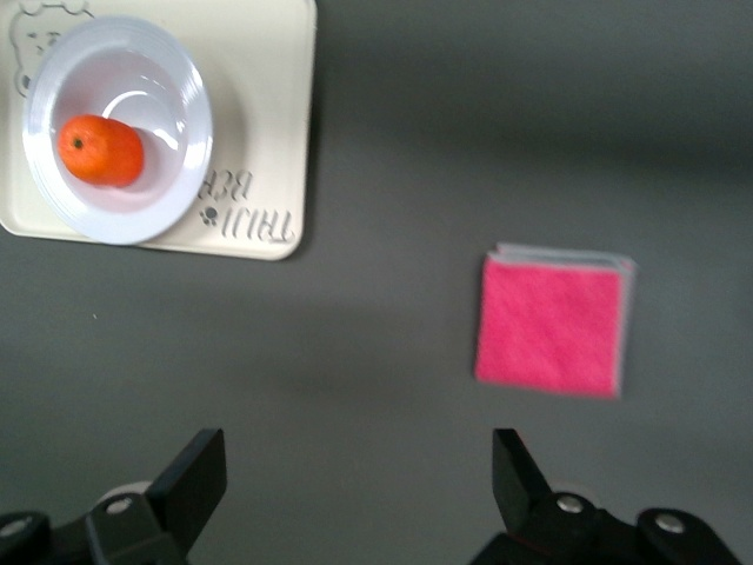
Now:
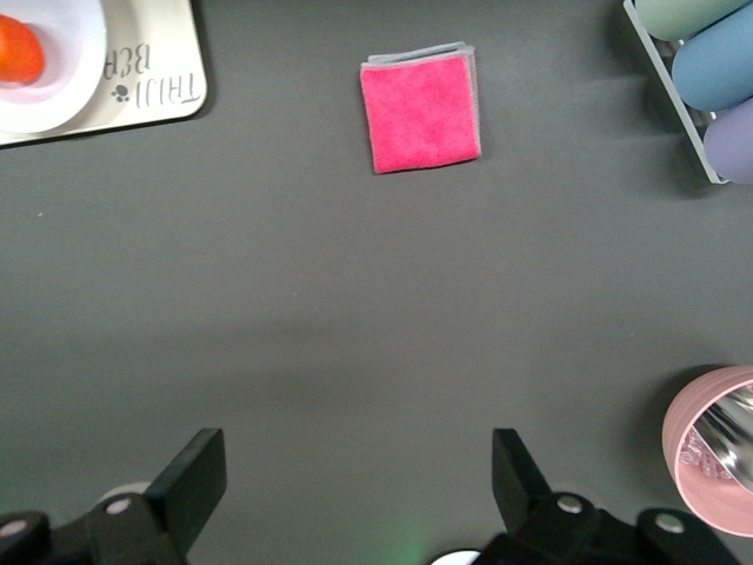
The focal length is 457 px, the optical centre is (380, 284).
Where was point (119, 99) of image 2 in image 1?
[206, 221]
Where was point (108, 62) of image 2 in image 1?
[206, 182]
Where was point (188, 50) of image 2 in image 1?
[293, 188]
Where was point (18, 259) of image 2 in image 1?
[60, 355]
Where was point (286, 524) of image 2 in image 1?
out of view
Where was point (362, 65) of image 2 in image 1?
[490, 255]
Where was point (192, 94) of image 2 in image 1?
[284, 235]
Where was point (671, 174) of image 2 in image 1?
out of view
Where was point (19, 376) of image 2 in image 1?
[26, 474]
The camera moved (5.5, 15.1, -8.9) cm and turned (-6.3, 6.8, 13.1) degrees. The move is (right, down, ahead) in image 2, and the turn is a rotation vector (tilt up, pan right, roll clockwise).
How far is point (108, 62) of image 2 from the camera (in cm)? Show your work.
Same point in image 1: (206, 182)
Lens distortion: small
Corrected for the turn = (206, 182) rotated by (6.3, -6.8, -13.1) degrees = (108, 173)
Shift in y = 173 - 62 = 111 px
Pixels from centre = 173 - 284 = -111 px
Depth = (focal length · move down - pixels from centre · move ahead) / shift = (457 · 15.1 - (-111) · (-8.9)) / 111 = (6900.7 - 987.9) / 111 = 5912.8 / 111 = 53.3 cm
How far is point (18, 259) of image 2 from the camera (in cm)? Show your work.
Same point in image 1: (60, 355)
Lens distortion: small
Corrected for the turn = (60, 355) rotated by (6.3, -6.8, -13.1) degrees = (1, 391)
Shift in y = 391 - 259 = 132 px
Pixels from centre = 391 - 284 = 107 px
Depth = (focal length · move down - pixels from centre · move ahead) / shift = (457 · 15.1 - 107 · (-8.9)) / 132 = (6900.7 - (-952.3)) / 132 = 7853 / 132 = 59.5 cm
